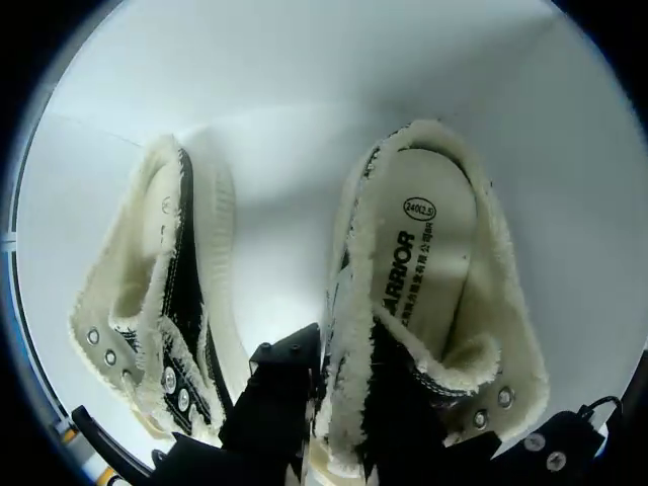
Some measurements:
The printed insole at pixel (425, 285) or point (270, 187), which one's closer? the printed insole at pixel (425, 285)
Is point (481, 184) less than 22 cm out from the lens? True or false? true
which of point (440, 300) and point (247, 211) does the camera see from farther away point (247, 211)
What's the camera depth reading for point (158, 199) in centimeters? 10.6 cm
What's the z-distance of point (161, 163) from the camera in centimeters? 10.4 cm
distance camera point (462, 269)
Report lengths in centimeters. 10.1 cm
